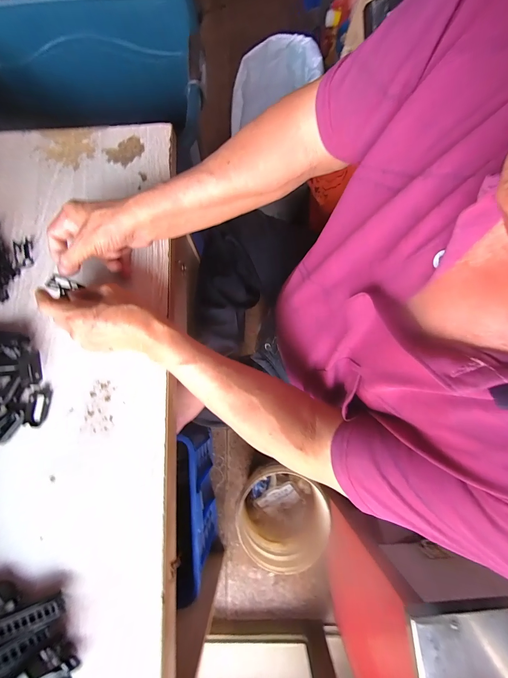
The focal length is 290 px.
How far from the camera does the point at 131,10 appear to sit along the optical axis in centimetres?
60.1

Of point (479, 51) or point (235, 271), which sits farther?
point (235, 271)

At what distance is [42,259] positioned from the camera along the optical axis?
16.05 inches

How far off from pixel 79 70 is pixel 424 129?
2.893ft

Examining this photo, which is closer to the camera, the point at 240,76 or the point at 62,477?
the point at 62,477

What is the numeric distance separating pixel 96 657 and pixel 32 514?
17.0 cm

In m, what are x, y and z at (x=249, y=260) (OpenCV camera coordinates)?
(-0.010, -0.167, 0.606)

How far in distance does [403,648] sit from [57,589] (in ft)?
4.126

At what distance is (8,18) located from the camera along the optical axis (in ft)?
1.971

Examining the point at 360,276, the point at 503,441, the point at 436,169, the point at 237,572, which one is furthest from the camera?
the point at 237,572

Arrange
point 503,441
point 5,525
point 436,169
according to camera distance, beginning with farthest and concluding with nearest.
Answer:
1. point 5,525
2. point 436,169
3. point 503,441

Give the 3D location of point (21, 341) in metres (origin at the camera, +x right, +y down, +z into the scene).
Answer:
(-0.297, 0.004, 0.365)

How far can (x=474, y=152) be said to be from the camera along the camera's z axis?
167 mm

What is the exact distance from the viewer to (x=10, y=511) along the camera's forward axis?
0.347m

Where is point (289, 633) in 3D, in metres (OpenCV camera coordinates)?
(0.116, 0.957, 0.931)

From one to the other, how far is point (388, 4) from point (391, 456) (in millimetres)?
884

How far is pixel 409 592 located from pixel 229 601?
82.1 centimetres

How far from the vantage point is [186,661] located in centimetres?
57.2

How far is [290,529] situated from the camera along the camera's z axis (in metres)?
0.961

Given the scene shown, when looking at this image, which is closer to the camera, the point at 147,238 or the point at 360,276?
the point at 360,276

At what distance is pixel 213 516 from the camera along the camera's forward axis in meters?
1.017

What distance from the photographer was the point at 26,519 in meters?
0.344

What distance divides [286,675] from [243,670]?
0.144m
